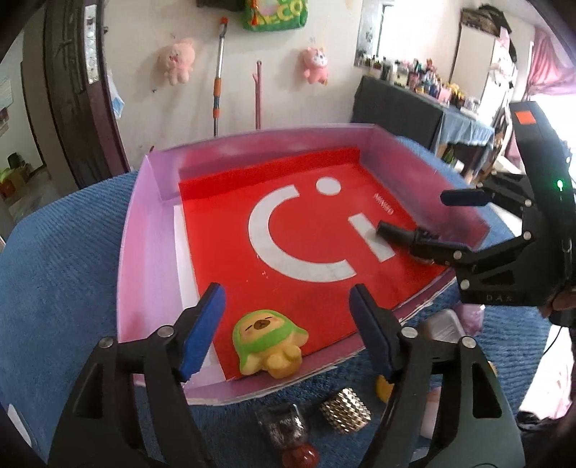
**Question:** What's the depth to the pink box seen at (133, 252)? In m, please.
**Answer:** 0.129 m

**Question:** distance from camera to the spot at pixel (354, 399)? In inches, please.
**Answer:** 4.2 in

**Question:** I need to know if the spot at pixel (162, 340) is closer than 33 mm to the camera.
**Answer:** no

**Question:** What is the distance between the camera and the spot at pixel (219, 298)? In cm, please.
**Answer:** 10.0 cm

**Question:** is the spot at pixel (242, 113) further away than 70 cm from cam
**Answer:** yes

